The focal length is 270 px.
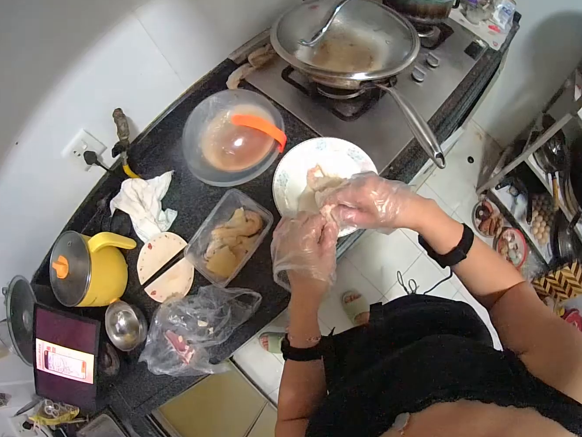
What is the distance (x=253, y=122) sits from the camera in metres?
0.52

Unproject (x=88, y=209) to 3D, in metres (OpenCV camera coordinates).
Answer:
(-0.548, -0.020, 0.576)

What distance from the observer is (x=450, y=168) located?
1.35 m

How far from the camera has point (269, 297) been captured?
51.5 centimetres

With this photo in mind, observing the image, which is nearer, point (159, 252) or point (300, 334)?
point (300, 334)

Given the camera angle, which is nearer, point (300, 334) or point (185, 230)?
point (300, 334)

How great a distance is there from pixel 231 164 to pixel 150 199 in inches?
8.62

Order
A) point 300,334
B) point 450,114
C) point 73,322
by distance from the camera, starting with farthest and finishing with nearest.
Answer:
point 450,114 → point 73,322 → point 300,334

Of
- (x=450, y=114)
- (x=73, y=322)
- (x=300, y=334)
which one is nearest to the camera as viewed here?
(x=300, y=334)

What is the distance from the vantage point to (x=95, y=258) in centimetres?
44.4

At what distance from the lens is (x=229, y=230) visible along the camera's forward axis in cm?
52.2

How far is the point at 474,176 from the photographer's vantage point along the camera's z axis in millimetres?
1297

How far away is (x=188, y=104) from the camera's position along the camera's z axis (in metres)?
0.60

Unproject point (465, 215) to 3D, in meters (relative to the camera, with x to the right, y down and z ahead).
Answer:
(0.959, -0.009, 1.250)

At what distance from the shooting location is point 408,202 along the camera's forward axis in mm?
326

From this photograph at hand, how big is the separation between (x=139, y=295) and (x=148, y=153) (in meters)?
0.36

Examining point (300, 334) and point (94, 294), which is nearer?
point (300, 334)

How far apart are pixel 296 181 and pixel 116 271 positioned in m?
0.46

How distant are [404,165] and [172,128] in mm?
566

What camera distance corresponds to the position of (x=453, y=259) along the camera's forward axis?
324mm

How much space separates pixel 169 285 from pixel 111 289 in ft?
0.49

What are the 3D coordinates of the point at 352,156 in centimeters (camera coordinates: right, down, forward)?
(12.7, -12.5, 52.8)

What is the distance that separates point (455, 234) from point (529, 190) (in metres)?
1.08
